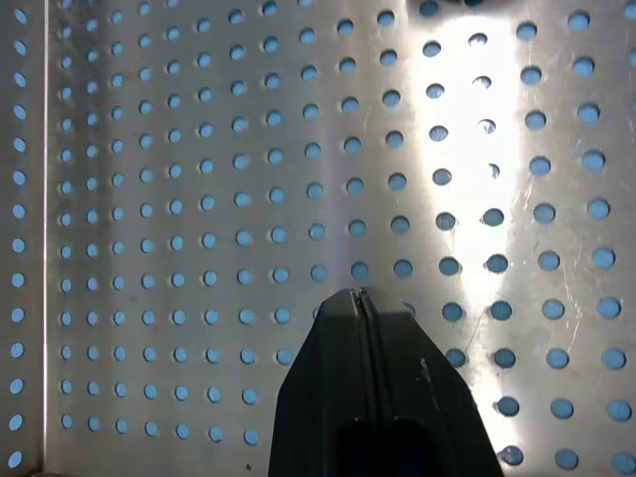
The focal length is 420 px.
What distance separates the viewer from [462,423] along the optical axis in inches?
2.37

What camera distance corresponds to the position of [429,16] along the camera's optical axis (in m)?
0.174

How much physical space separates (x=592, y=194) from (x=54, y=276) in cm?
25.5

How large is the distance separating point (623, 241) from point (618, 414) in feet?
0.204

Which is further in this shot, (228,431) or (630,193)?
(228,431)

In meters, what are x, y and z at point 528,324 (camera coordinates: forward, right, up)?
(0.160, 0.081, -0.033)

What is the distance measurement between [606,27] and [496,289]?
0.109 metres

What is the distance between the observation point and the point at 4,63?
0.702ft

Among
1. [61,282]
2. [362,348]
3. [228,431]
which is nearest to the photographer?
[362,348]

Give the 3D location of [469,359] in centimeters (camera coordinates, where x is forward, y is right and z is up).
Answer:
(15.8, 5.7, -4.6)

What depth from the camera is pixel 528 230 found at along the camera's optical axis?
0.538 ft

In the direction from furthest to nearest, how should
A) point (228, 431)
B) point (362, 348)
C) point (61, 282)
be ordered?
1. point (61, 282)
2. point (228, 431)
3. point (362, 348)

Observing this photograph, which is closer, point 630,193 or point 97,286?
point 630,193

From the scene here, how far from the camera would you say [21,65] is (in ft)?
0.725

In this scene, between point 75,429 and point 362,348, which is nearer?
point 362,348

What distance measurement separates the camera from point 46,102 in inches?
9.16

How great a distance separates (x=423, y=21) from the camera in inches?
6.86

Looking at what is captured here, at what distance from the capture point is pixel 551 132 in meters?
0.164

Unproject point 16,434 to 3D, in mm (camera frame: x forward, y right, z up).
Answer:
(202, -147, -96)

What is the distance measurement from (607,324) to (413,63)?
12.5 cm

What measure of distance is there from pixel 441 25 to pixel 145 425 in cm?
22.3

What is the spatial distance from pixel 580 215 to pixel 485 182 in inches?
1.44

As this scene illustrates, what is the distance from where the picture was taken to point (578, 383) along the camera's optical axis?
6.06 inches
